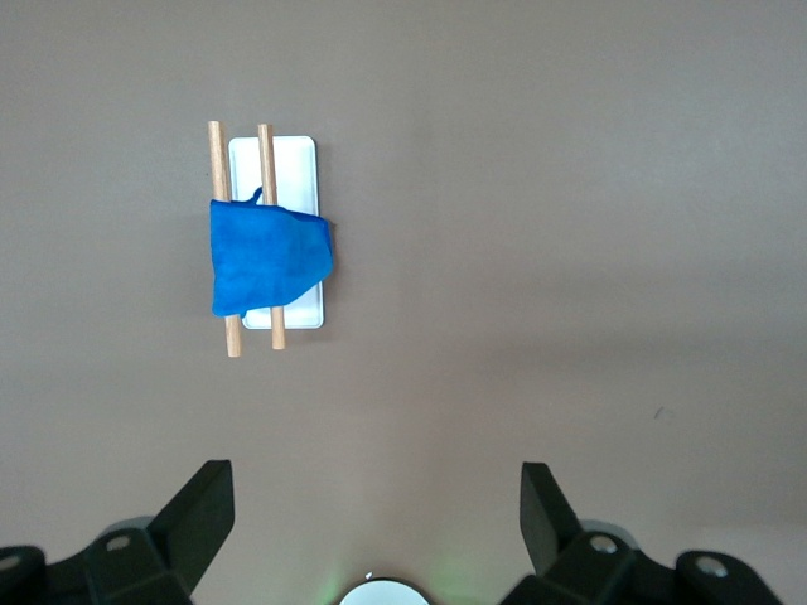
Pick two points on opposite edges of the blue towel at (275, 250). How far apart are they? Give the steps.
True span ≈ 13.6 cm
Edge pixels: (212, 252), (331, 250)
Span in the image = √((331 - 212)² + (252 - 250)²) = 119 px
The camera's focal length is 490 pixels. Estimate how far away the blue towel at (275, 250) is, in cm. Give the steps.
Depth = focal length · true span / span in the image = 490 · 13.6 / 119 = 56.0 cm
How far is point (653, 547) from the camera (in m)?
0.69
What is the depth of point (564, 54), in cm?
57.4
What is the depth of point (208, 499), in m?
0.13
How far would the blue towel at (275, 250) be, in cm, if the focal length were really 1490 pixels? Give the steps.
Depth = focal length · true span / span in the image = 1490 · 13.6 / 119 = 170.3 cm
